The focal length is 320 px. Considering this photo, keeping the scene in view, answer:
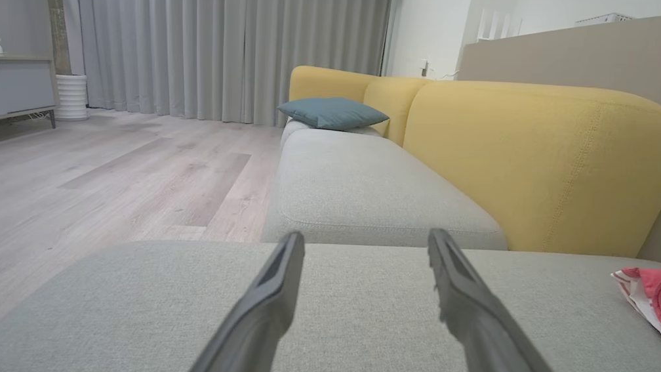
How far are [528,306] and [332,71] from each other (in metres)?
2.83

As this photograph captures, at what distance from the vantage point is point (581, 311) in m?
0.35

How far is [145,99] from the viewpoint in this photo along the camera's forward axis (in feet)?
11.89

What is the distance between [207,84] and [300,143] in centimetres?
275.3

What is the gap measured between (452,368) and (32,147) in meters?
2.64

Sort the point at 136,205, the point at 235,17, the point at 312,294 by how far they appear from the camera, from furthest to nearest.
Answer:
the point at 235,17
the point at 136,205
the point at 312,294

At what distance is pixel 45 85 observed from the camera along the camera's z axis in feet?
8.06

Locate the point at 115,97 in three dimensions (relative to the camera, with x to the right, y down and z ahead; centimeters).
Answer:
(-223.8, -91.8, 360.2)

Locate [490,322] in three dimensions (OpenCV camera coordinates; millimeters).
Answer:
(35, 30, 65)

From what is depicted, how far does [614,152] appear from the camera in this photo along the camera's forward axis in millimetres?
593

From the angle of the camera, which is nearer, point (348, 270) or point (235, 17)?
point (348, 270)

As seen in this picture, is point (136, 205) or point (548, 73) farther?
point (136, 205)

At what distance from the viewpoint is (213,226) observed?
51.62 inches

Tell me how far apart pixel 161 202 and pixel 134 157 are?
779mm

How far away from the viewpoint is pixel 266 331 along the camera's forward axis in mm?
74

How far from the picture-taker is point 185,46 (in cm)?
347.6

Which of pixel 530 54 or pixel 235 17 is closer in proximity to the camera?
pixel 530 54

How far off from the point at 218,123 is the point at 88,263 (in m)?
3.35

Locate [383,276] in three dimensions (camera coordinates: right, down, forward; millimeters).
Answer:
(68, 117, 403)

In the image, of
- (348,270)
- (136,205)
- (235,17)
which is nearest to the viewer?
(348,270)

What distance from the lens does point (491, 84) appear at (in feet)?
3.48

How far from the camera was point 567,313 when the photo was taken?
0.34 m

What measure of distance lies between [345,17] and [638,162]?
11.276ft
